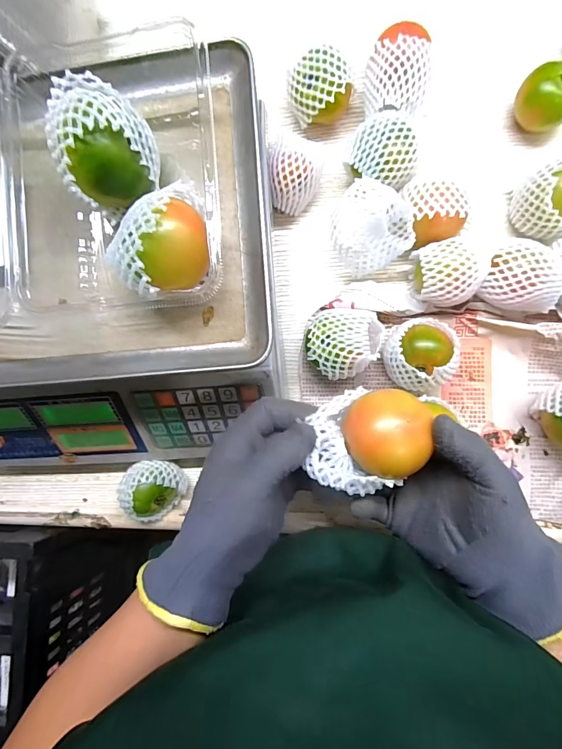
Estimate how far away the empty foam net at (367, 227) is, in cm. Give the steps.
Edge pixels: (363, 177), (363, 277)
Actual span ≈ 9.1 cm
Span in the image = 277 - 177 = 100 px
Focal length ≈ 370 px
Depth = focal length * actual span / span in the image = 370 * 9.1 / 100 = 33.7 cm
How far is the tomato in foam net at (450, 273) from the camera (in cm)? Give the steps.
Edge pixels: (412, 271), (487, 271)
Actual span ≈ 6.6 cm
Span in the image = 487 - 412 = 75 px
Depth = focal length * actual span / span in the image = 370 * 6.6 / 75 = 32.6 cm
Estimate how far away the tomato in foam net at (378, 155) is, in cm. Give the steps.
Edge pixels: (395, 111), (395, 190)
Actual span ≈ 7.3 cm
Span in the image = 190 - 111 = 79 px
Depth = focal length * actual span / span in the image = 370 * 7.3 / 79 = 34.2 cm
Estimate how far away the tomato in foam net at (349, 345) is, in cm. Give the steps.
Edge pixels: (304, 338), (384, 338)
Actual span ≈ 7.3 cm
Span in the image = 384 - 304 = 80 px
Depth = focal length * actual span / span in the image = 370 * 7.3 / 80 = 33.8 cm
